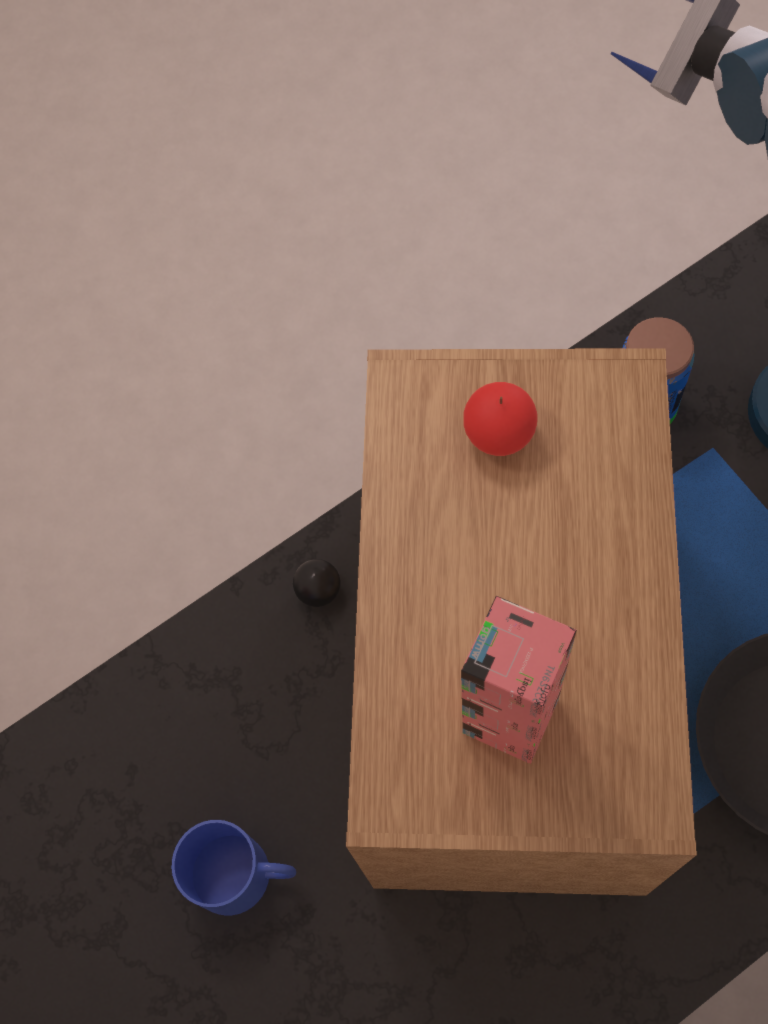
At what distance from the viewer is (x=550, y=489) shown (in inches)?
46.90

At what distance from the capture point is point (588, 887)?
4.277 feet

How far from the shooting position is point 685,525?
151.9cm

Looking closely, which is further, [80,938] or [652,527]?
[80,938]

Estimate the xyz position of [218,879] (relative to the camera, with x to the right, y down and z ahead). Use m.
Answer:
(-0.183, 0.407, 1.390)

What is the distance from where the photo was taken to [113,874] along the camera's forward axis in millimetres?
1403

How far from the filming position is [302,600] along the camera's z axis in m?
1.479

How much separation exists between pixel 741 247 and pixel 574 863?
90.8 cm

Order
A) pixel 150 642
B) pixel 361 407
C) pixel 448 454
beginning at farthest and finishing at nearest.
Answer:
1. pixel 361 407
2. pixel 150 642
3. pixel 448 454

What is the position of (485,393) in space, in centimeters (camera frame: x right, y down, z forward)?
(9.4, -11.0, 116.7)

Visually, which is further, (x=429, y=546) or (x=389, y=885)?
(x=389, y=885)

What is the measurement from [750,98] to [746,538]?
1.672ft

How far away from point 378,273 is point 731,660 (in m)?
1.485

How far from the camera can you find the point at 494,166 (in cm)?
276.0

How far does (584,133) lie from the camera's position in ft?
9.117

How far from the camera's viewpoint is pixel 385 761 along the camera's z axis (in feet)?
3.615

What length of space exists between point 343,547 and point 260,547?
0.930 m
